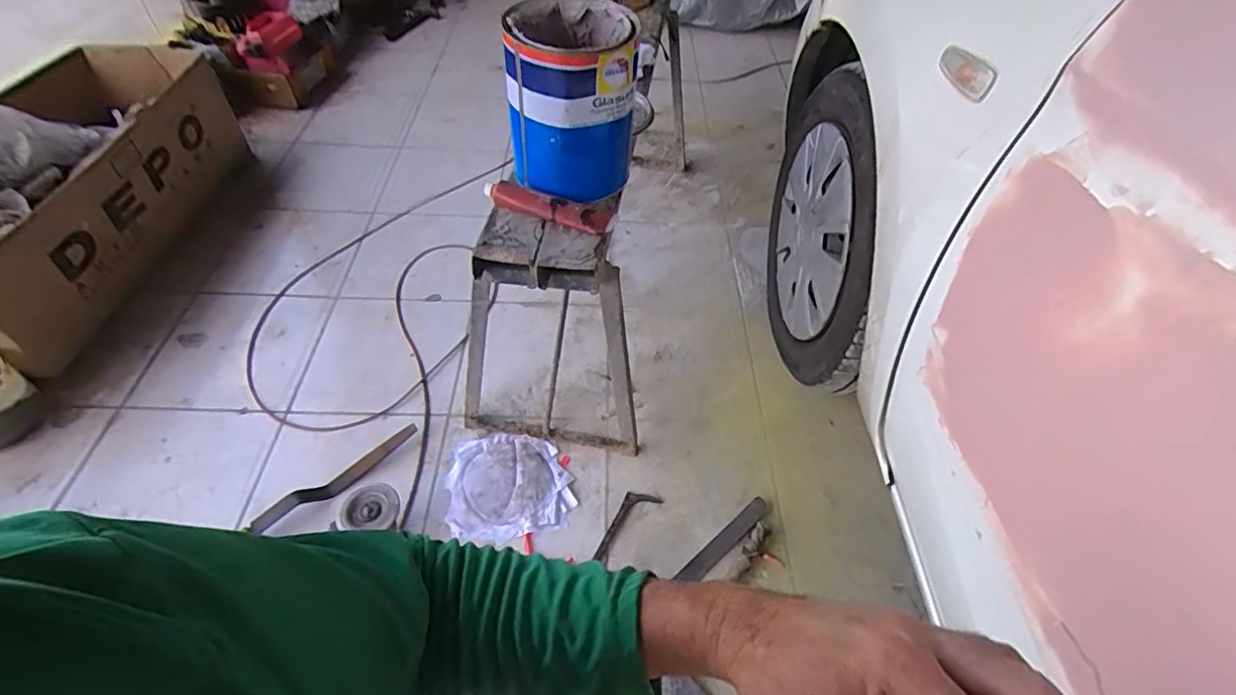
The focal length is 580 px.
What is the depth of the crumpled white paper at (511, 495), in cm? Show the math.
Edges: (445, 488), (571, 488)
True size ~ 22.0 cm
Apparent size = 571 - 445 = 126 px
Depth = focal length * true size / apparent size = 580 * 22.0 / 126 = 101.3 cm
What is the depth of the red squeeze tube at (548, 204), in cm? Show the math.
Edges: (484, 188), (610, 225)
True size ~ 17.4 cm
Apparent size = sqrt((610 - 484)**2 + (225 - 188)**2) = 131 px
Depth = focal length * true size / apparent size = 580 * 17.4 / 131 = 77.0 cm
